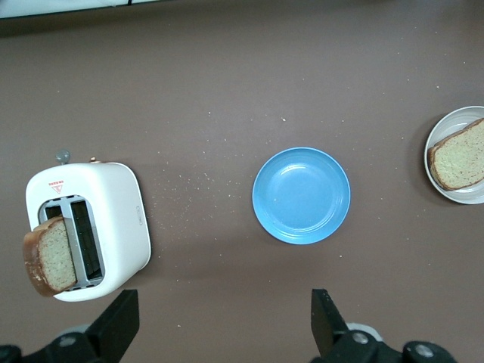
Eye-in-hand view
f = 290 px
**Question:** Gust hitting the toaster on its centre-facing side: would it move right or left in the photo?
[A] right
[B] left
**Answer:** B

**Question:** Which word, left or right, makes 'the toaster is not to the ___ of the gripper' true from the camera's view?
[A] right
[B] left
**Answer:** A

